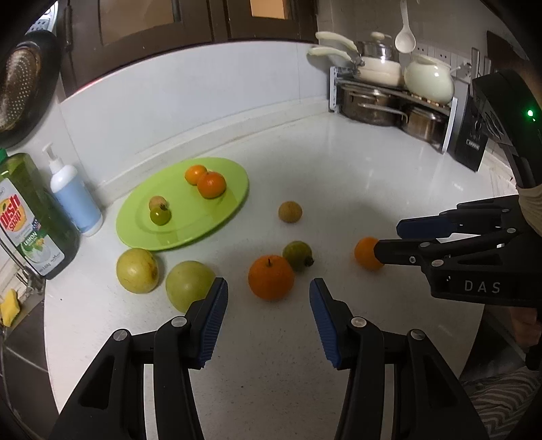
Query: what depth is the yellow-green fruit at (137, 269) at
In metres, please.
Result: 0.174 metres
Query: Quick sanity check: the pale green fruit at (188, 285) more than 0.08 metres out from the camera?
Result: yep
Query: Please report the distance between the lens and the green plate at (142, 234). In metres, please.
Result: 0.246 metres
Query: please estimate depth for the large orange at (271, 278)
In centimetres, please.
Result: 16.7 centimetres
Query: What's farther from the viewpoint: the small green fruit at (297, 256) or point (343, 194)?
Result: point (343, 194)
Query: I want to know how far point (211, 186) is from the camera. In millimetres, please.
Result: 277 millimetres
